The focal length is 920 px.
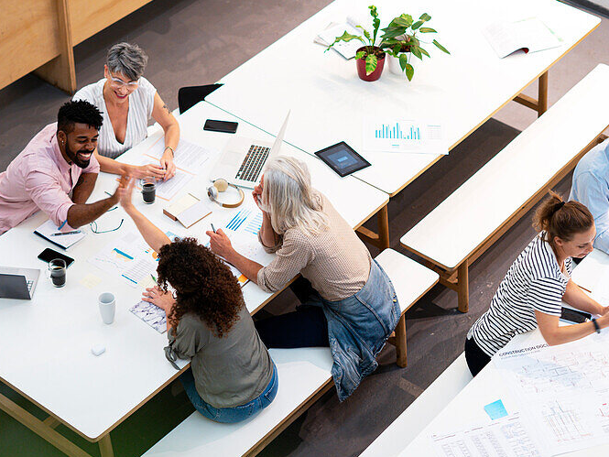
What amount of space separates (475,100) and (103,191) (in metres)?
1.86

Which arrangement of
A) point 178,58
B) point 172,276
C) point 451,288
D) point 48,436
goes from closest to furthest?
point 172,276, point 48,436, point 451,288, point 178,58

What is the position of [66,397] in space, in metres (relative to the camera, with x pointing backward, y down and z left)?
(-3.19, 0.59, 0.83)

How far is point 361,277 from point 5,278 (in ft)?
4.46

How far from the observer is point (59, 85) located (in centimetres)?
563

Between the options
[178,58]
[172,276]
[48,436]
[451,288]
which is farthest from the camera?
[178,58]

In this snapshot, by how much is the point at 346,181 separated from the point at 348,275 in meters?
0.61

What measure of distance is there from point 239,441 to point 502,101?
7.24ft

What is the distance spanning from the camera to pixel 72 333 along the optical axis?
11.1ft

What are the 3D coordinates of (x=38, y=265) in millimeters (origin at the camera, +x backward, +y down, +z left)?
(-3597, 144, 1045)

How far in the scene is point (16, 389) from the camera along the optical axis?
3.20m

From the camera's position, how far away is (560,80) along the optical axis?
580 centimetres

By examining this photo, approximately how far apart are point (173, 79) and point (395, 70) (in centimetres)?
163

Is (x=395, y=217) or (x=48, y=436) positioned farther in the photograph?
(x=395, y=217)

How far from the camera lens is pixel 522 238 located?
4.88 metres

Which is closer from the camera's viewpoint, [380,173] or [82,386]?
[82,386]

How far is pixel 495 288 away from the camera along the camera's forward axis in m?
4.60

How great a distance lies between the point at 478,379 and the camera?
3293 millimetres

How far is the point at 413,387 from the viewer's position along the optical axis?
415 centimetres

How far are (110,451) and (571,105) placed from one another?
9.82ft

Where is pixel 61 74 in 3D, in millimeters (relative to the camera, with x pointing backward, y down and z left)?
(-5569, -932, 1471)

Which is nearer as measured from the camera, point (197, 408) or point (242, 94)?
point (197, 408)

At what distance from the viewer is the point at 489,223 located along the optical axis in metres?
4.25
